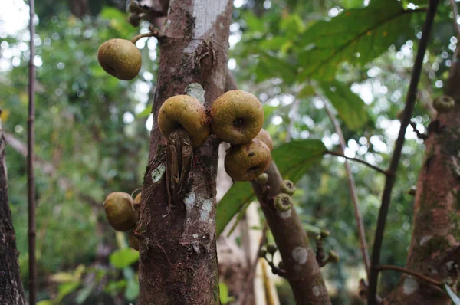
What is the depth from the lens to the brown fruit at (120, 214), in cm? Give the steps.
Opposite edges: (120, 191), (120, 231)
True span parallel to the image plane: about 3.2 cm
Apparent span = 231 - 191 = 40 px
Focal length: about 460 px
Distance from the camera = focal length * true span / apparent span = 460 * 3.2 / 40 = 36.8 cm
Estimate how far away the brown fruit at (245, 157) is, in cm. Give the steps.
Opposite edges: (224, 159), (271, 159)
True span parallel to the image plane: about 3.4 cm
Apparent span = 271 - 224 = 47 px
Distance from the camera = focal length * true span / apparent span = 460 * 3.4 / 47 = 33.3 cm
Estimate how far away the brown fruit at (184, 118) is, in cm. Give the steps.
Opposite edges: (157, 120), (209, 120)
True span parallel to the image plane: about 3.4 cm
Apparent span = 209 - 157 = 52 px
Distance from the camera = focal length * true span / apparent span = 460 * 3.4 / 52 = 30.1 cm
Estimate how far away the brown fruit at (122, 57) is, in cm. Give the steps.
Opposite edges: (97, 59), (141, 59)
True span parallel to the image plane: about 3.3 cm
Apparent span = 141 - 97 = 44 px
Distance from the camera = focal length * true span / apparent span = 460 * 3.3 / 44 = 34.5 cm
